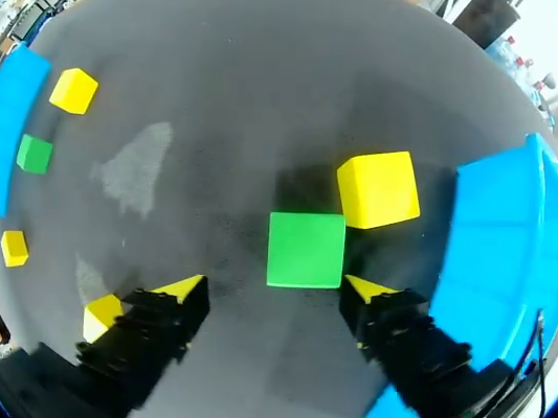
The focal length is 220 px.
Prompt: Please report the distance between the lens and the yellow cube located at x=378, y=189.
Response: 81 millimeters

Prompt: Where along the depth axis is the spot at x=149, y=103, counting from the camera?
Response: 115 millimeters

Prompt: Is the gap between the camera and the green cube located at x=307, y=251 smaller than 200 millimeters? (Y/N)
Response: Y

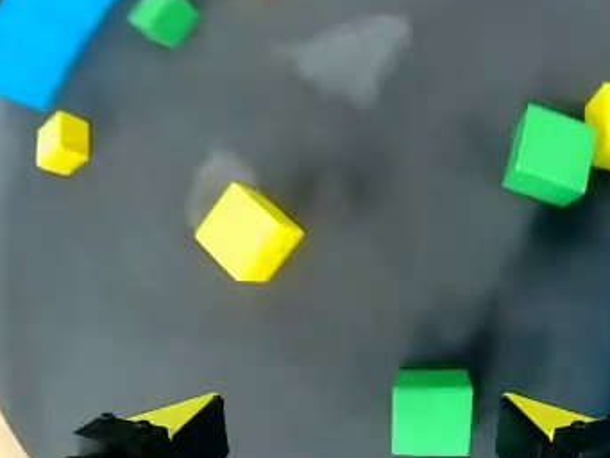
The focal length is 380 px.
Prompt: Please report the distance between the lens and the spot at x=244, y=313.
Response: 184 millimeters

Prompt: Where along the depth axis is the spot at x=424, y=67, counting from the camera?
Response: 168 millimeters

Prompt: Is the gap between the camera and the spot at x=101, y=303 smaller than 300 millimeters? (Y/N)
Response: Y

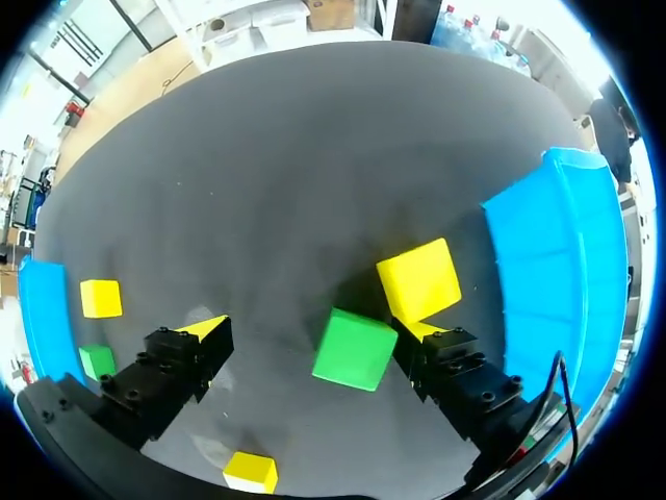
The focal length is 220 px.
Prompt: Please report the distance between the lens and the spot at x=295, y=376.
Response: 108 millimeters

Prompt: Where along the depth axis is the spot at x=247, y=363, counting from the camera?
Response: 111 millimeters

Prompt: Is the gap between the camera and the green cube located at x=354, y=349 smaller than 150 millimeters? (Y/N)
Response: Y

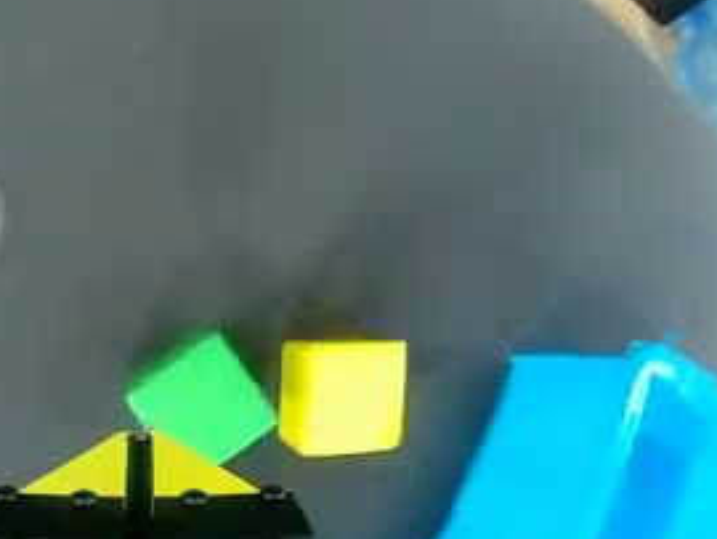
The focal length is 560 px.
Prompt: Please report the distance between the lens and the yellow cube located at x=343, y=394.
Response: 148 millimeters

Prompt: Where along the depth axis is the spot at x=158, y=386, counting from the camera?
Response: 130 millimeters

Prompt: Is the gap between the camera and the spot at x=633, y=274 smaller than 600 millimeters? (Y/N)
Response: Y

